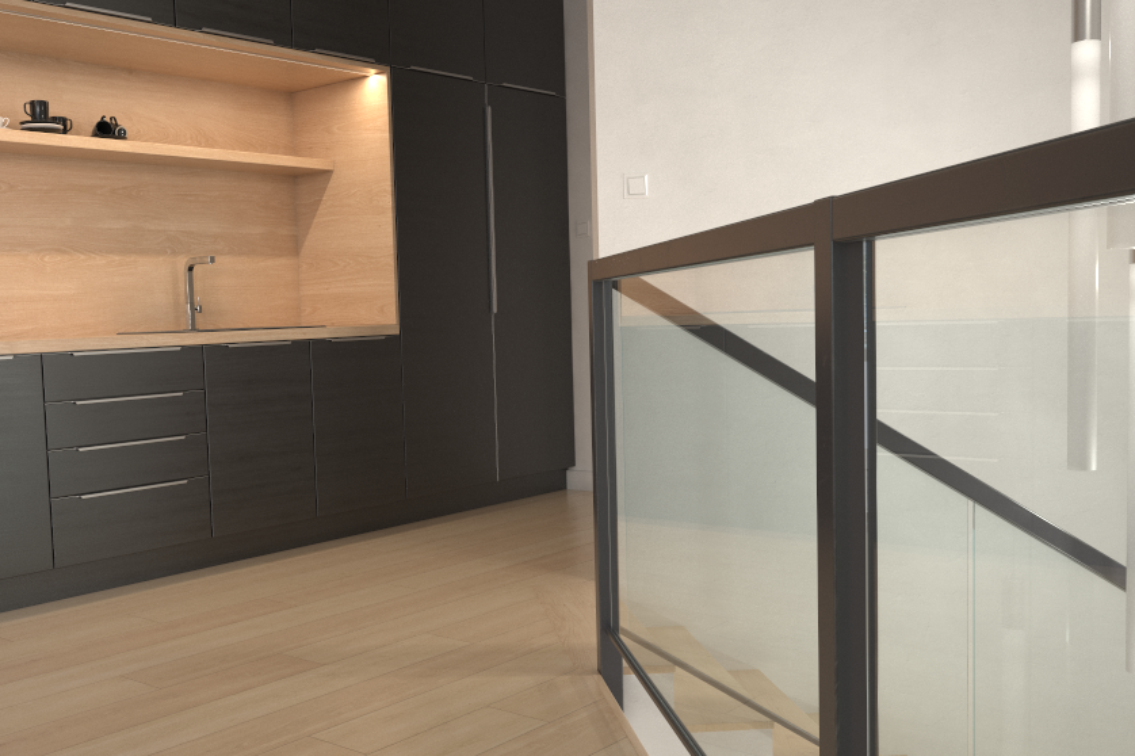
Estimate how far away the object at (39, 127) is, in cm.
423.9
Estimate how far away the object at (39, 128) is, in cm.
423.9
